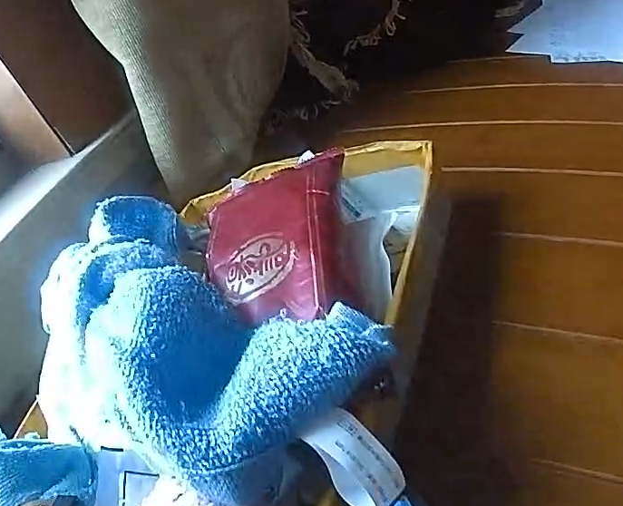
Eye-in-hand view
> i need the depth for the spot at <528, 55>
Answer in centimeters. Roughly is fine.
Roughly 46 centimeters.
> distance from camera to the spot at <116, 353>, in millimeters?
168 millimeters.
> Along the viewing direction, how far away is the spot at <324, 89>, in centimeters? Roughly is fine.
That's 52 centimeters.
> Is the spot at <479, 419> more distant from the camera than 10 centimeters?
yes
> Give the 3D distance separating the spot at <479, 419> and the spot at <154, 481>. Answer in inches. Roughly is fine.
I get 5 inches.
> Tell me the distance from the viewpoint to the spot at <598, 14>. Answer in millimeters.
The spot at <598, 14> sits about 481 millimeters away.
